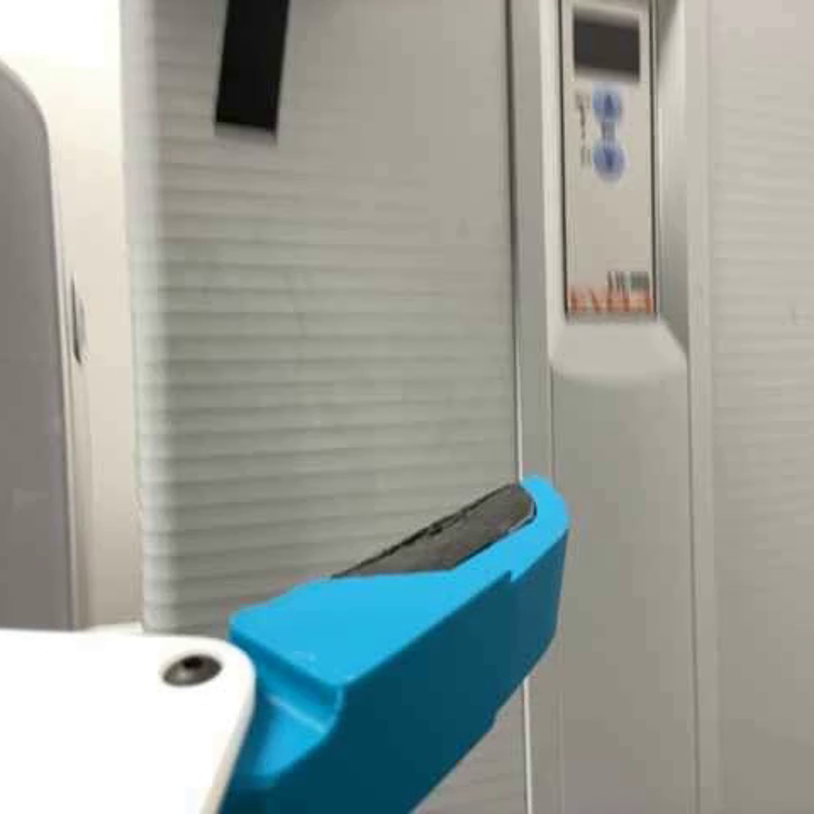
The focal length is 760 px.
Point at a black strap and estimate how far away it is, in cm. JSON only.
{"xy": [251, 70], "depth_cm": 22.8}
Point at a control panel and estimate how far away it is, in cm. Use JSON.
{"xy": [611, 170], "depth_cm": 27.4}
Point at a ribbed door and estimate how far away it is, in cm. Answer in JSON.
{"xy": [329, 340], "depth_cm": 23.7}
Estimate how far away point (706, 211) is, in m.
0.29
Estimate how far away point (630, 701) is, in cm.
27.8
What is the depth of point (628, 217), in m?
0.28
